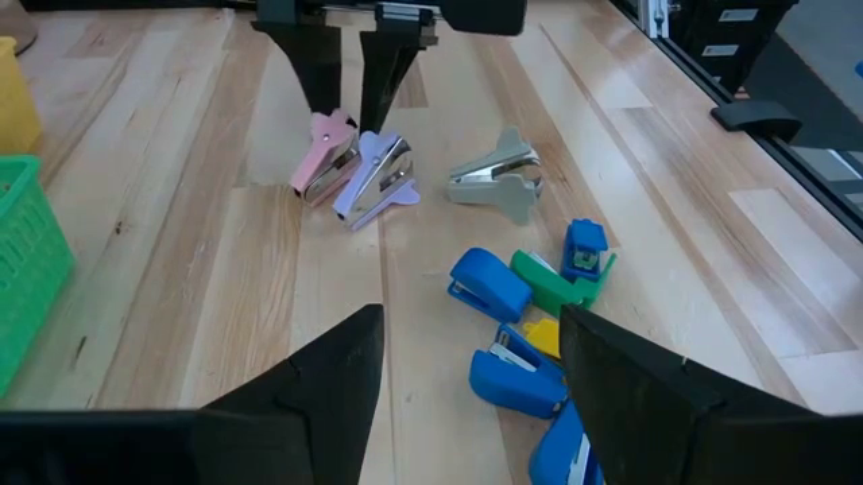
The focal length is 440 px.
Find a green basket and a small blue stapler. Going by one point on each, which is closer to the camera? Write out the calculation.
Green basket: pixel (37, 260), depth ≈ 19.4 cm
Small blue stapler: pixel (517, 379), depth ≈ 17.3 cm
Depths: 17.3 < 19.4
Closer: small blue stapler
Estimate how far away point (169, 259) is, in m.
0.23
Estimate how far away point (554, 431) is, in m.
0.16
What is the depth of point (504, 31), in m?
0.20
